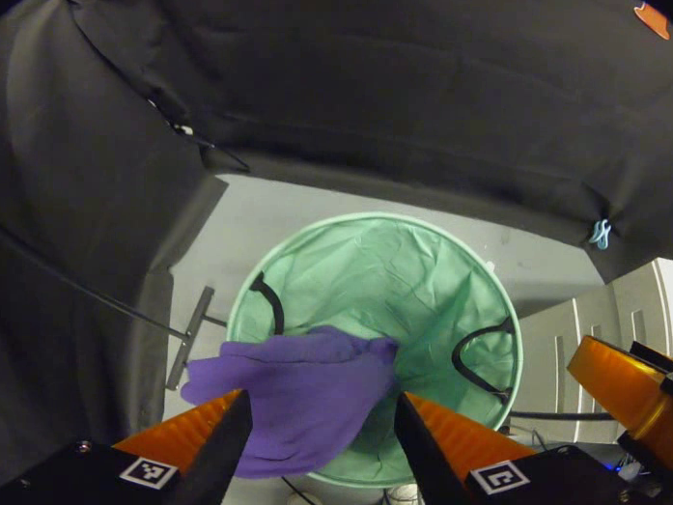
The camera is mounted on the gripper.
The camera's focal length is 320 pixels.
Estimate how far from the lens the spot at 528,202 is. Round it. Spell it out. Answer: eighty-seven centimetres
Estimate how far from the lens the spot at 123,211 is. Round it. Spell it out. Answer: sixty-one centimetres
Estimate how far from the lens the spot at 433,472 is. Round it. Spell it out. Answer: eight centimetres
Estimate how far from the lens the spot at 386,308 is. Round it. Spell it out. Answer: fifty-seven centimetres
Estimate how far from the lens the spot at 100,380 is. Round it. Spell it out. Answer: fifty-one centimetres
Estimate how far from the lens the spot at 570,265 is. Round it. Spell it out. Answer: ninety-three centimetres
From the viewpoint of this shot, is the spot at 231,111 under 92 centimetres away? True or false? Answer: true
